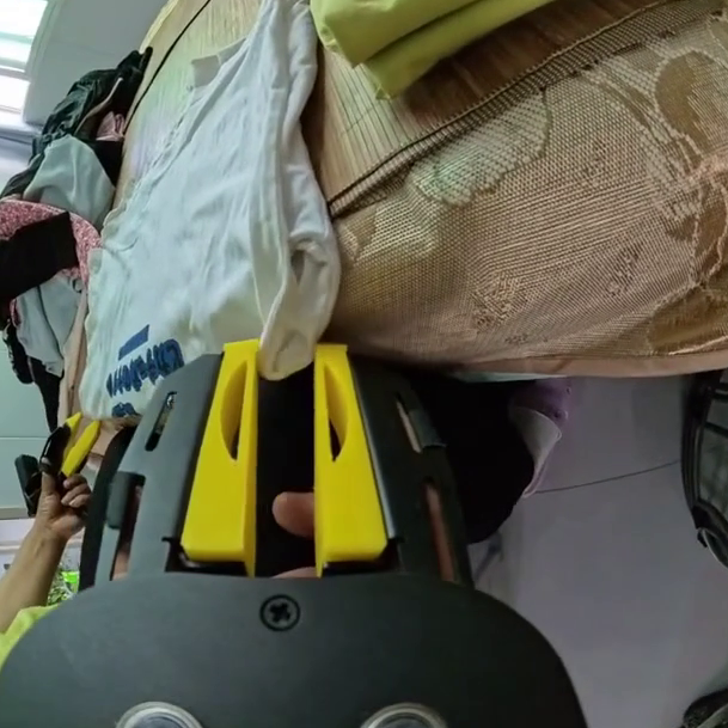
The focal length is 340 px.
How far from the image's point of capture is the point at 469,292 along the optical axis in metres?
0.15

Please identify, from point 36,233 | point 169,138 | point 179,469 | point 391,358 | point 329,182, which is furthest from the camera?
point 36,233

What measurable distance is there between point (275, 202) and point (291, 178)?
0.02 m

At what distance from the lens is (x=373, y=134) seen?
0.15 metres

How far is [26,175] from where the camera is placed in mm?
546

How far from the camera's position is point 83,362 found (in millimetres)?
652

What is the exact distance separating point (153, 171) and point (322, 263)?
41.1 centimetres

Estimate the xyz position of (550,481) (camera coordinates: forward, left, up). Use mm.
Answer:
(583, -366, -218)

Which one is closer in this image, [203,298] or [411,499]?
[411,499]

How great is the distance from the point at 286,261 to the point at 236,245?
80 millimetres

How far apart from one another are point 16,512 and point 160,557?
8.199 feet

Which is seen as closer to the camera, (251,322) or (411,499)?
(411,499)

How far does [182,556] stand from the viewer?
5.5cm

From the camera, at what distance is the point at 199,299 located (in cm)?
22.5

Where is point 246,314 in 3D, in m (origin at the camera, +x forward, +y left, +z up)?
(0.192, 0.070, 0.030)

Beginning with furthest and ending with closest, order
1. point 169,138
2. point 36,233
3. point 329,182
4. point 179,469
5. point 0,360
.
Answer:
point 0,360 > point 36,233 > point 169,138 > point 329,182 > point 179,469

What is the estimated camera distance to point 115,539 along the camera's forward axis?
0.05 meters

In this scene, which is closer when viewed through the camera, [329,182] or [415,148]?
[415,148]

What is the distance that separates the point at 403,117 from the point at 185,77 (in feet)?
1.72

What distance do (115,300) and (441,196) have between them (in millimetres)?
497

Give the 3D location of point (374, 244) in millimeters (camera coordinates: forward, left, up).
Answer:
(151, -6, 55)

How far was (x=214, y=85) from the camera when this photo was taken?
0.822ft

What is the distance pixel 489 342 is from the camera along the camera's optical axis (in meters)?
0.19
